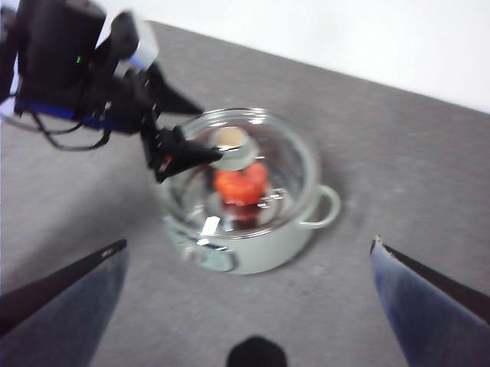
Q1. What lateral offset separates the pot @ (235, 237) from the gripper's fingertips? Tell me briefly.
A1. Looks like 19 mm left.

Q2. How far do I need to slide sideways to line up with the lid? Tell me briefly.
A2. Just about 15 mm left.

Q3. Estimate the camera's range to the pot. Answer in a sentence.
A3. The camera is 432 mm from the pot.

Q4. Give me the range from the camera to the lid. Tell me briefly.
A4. Roughly 533 mm from the viewpoint.

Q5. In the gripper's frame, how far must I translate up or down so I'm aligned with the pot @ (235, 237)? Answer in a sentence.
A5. The gripper should go 148 mm down.

